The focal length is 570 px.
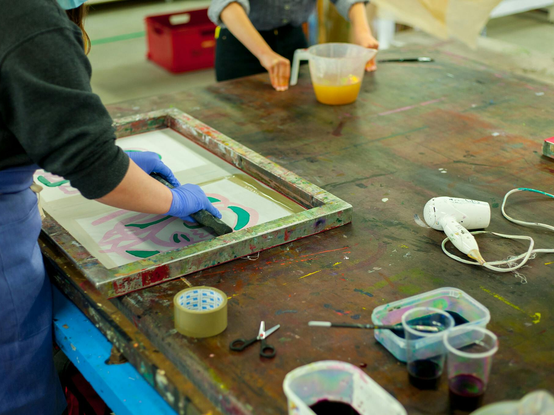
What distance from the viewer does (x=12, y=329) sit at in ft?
3.73

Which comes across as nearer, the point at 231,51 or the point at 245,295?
the point at 245,295

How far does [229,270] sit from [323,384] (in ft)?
1.31

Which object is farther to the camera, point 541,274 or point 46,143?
point 541,274

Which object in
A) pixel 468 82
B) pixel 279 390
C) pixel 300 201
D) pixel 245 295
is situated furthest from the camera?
pixel 468 82

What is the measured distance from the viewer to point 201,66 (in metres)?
5.14

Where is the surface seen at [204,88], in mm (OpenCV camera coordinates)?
(-287, -471, 2230)

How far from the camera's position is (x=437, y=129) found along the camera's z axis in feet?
5.91

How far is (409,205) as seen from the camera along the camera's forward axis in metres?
1.38

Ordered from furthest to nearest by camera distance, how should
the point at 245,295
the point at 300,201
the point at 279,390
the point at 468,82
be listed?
the point at 468,82, the point at 300,201, the point at 245,295, the point at 279,390

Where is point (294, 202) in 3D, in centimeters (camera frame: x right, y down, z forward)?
(4, -1, 144)

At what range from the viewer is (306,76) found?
7.69ft

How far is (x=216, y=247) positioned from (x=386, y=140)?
0.80 metres

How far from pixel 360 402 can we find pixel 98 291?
584 millimetres

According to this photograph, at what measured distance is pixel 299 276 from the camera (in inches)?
44.7

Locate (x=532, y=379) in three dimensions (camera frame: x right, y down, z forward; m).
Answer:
(0.39, 0.27, 0.87)

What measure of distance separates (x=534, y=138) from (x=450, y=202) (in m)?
0.63

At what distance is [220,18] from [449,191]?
49.4 inches

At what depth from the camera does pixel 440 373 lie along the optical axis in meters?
0.85

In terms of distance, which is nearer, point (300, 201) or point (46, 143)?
point (46, 143)

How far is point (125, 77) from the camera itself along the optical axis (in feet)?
16.3

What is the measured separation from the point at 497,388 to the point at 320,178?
2.60 ft

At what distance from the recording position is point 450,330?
0.85m
